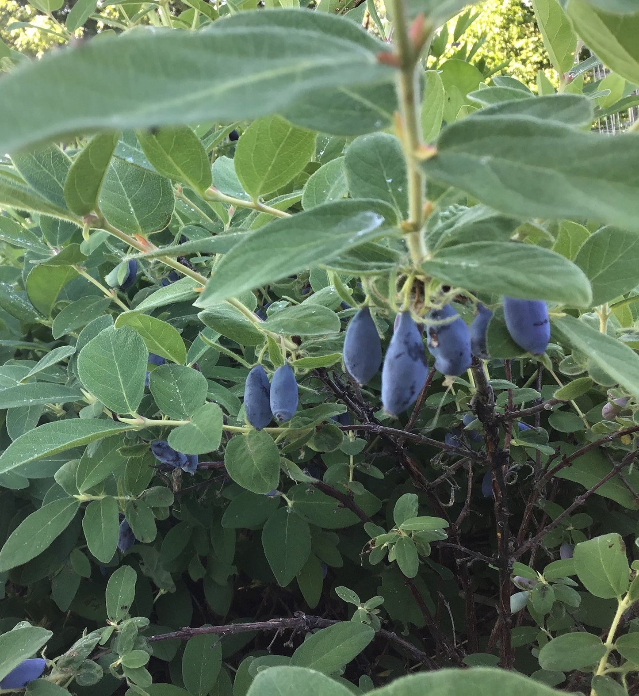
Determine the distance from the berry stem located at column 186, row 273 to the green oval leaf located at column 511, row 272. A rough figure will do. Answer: 0.11 metres
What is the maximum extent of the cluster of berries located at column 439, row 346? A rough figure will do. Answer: 0.05 metres
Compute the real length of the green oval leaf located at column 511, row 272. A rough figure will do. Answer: 0.03 metres
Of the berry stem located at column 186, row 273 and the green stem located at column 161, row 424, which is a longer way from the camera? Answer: the green stem
